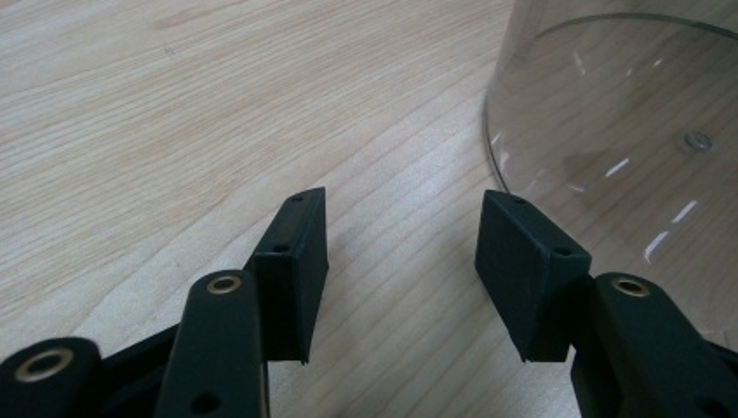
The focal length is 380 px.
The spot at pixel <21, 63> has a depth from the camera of 5.8 in.
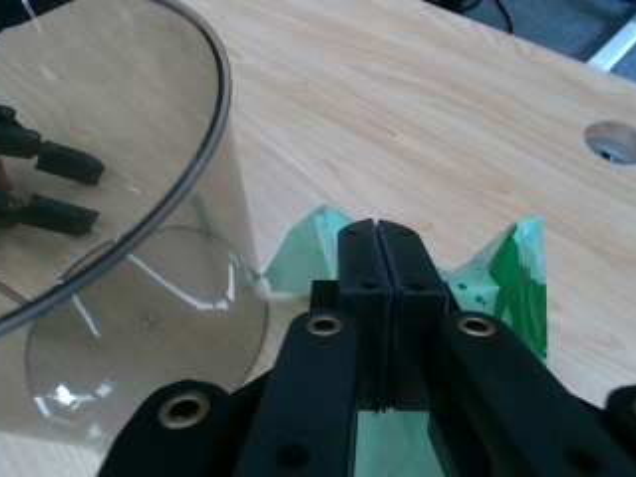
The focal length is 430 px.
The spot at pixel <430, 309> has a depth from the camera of 3.1 in.
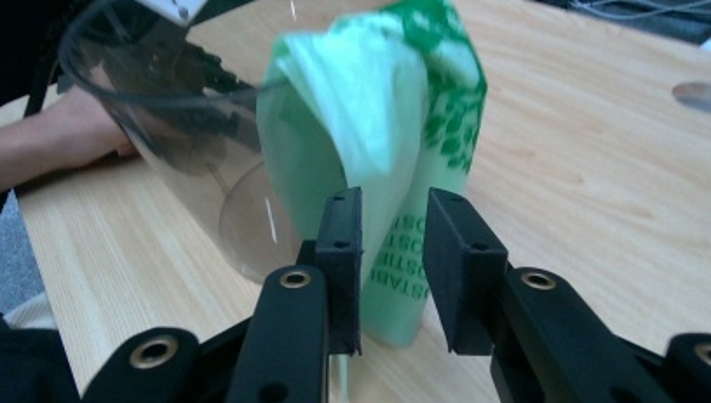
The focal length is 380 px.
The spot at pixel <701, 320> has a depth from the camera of 8.5 in.
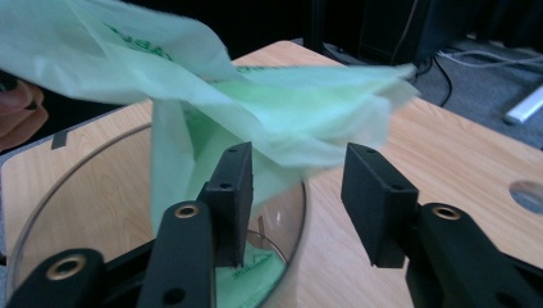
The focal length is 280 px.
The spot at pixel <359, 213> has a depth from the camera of 3.4 in.
